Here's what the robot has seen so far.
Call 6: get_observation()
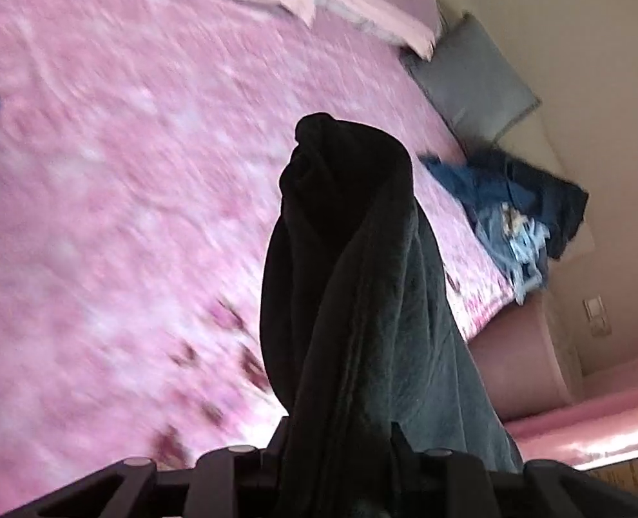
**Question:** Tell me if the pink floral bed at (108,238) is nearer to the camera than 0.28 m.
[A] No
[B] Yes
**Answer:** A

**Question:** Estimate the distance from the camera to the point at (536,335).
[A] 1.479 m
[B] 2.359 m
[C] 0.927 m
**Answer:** A

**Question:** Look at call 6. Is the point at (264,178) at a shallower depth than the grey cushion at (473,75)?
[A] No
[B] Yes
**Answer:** B

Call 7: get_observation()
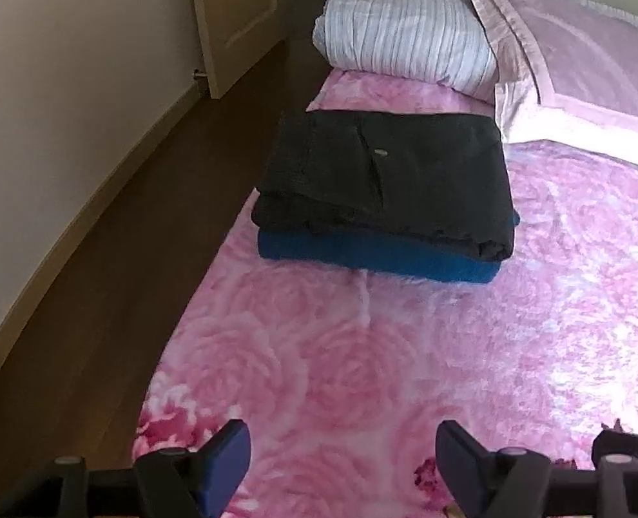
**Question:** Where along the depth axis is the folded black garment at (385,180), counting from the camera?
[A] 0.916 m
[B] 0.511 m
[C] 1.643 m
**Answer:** B

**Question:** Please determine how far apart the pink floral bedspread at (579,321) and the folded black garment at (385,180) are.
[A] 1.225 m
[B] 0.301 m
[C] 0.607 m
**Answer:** B

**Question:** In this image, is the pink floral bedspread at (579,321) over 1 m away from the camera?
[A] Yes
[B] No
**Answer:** B

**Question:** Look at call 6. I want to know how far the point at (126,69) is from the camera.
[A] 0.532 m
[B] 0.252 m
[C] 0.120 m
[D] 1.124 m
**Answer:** A

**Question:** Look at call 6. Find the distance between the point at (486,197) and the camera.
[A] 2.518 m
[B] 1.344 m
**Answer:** B

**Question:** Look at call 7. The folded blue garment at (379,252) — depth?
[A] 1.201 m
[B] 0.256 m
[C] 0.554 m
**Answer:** C

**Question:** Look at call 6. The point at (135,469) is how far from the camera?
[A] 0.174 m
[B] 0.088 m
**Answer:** B

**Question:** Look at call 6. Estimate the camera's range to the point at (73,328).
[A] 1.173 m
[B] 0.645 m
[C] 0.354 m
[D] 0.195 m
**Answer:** C

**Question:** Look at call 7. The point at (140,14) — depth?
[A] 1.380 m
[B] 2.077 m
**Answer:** A

